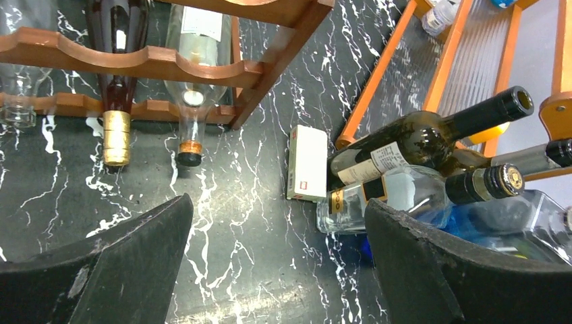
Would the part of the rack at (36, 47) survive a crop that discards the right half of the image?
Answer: yes
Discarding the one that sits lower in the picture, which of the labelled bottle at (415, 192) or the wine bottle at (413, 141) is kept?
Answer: the wine bottle
